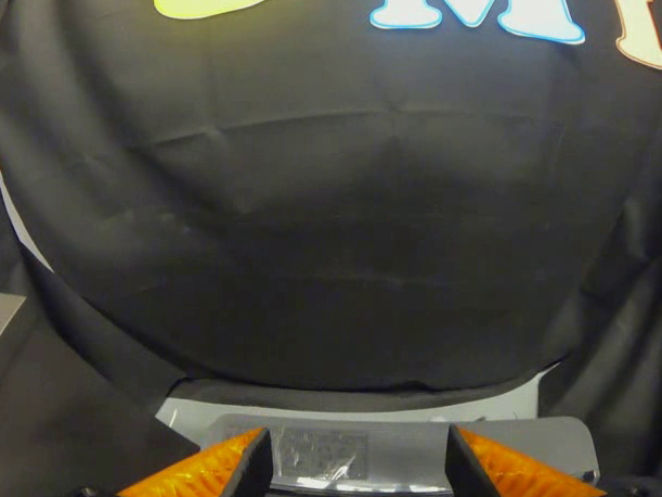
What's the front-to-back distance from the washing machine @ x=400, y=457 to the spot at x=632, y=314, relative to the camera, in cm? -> 41.8 cm
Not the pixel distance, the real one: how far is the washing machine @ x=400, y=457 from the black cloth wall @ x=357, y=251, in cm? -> 50.9 cm
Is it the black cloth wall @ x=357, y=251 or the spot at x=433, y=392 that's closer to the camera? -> The black cloth wall @ x=357, y=251
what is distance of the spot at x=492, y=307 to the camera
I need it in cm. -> 76.7 cm
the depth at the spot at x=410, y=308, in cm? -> 78.8 cm
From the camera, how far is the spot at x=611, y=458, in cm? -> 57.0 cm
